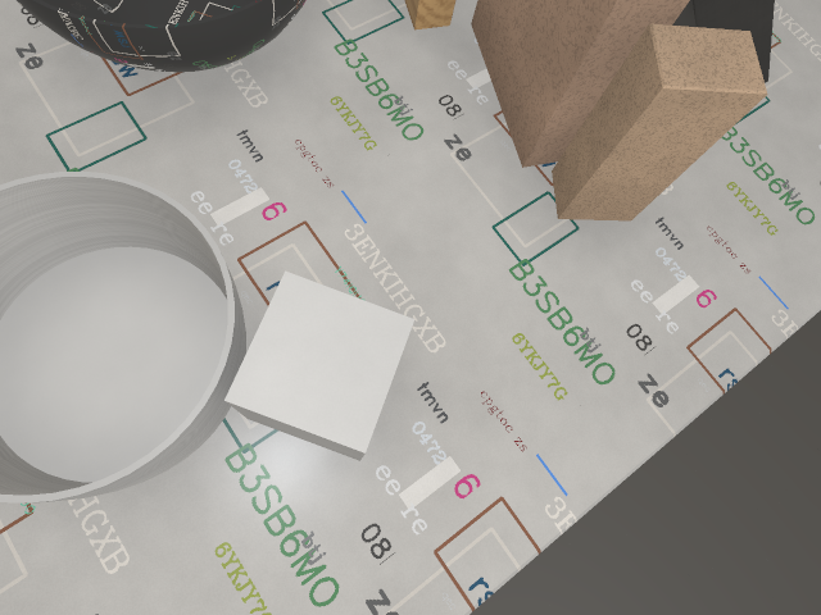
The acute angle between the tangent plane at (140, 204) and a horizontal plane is 88°.
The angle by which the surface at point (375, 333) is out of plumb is 90°.
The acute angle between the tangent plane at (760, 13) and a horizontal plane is 90°.
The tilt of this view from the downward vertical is 19°.
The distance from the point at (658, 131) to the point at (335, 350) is 17.4cm.
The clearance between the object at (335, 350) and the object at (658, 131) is 12.6cm.
